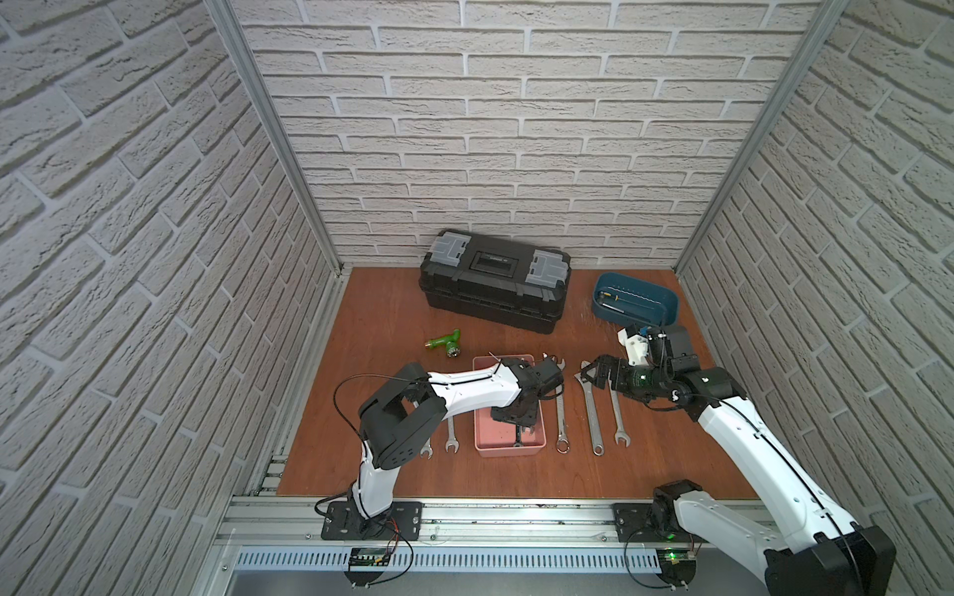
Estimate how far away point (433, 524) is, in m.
0.763
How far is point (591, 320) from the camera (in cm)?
109.6
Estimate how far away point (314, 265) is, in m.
1.138
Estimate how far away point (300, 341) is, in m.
1.058
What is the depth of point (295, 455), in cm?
84.6
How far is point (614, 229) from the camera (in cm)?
115.3
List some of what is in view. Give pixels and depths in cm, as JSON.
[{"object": "black plastic toolbox", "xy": [464, 274], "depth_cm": 97.2}]
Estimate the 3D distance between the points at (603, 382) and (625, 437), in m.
0.269
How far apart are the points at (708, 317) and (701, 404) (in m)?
0.704
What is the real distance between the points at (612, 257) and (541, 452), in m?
0.715
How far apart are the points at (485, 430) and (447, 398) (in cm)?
40.8
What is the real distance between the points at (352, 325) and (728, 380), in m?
0.945
